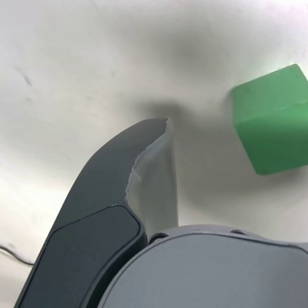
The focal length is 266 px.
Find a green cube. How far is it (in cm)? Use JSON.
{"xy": [279, 119], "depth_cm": 12.6}
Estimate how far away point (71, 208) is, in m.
0.077
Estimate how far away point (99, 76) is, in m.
0.171
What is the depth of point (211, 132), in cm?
18.5
